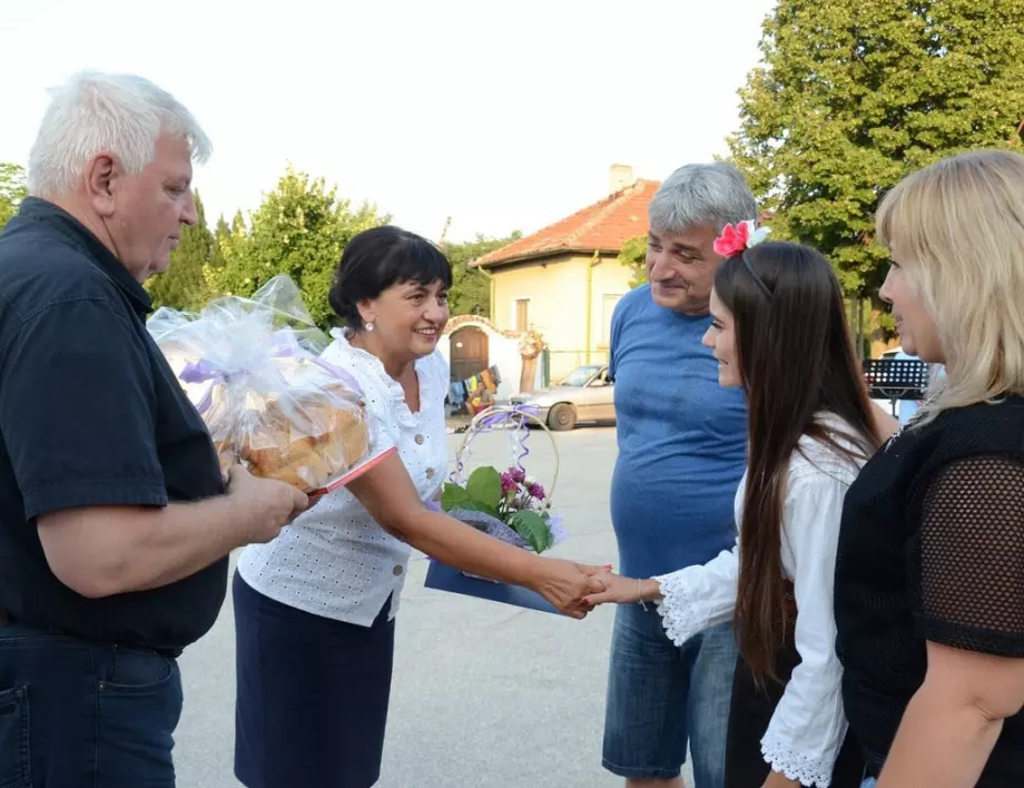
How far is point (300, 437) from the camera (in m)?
1.993
